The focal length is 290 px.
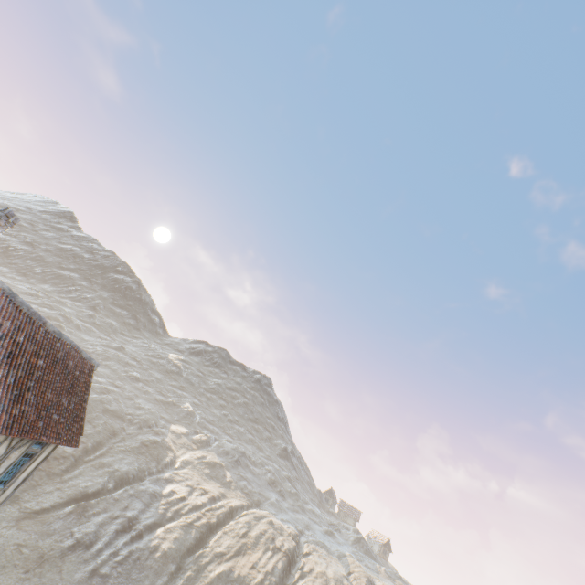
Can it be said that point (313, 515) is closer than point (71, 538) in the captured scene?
No

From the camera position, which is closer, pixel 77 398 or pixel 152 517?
pixel 77 398

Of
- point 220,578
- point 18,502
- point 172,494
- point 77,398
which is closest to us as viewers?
point 77,398

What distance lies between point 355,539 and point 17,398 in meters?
73.0

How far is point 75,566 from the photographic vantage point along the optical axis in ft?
75.9

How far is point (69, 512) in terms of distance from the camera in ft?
86.1

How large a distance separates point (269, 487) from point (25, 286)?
74.0m

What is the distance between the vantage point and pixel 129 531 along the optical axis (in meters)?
28.4

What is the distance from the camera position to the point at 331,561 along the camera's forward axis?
40562mm

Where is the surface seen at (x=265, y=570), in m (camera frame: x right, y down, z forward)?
(-2.92, 30.18, 31.72)

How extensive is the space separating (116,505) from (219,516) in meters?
13.2

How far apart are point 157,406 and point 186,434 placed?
8386 millimetres

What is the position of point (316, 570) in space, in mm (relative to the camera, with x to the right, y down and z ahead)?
(2935, 33721, 35438)

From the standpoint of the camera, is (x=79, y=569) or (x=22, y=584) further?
(x=79, y=569)

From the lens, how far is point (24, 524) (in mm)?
23656

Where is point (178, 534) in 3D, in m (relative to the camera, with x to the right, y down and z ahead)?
(-11.99, 25.47, 30.81)

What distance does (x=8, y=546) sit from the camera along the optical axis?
855 inches

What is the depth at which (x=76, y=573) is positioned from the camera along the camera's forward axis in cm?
2277

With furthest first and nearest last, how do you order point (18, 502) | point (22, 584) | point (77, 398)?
point (18, 502)
point (22, 584)
point (77, 398)

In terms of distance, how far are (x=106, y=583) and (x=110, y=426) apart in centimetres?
2149

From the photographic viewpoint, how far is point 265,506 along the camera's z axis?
4775 centimetres

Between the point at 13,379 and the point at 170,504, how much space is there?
112ft

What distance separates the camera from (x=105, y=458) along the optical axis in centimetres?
3528
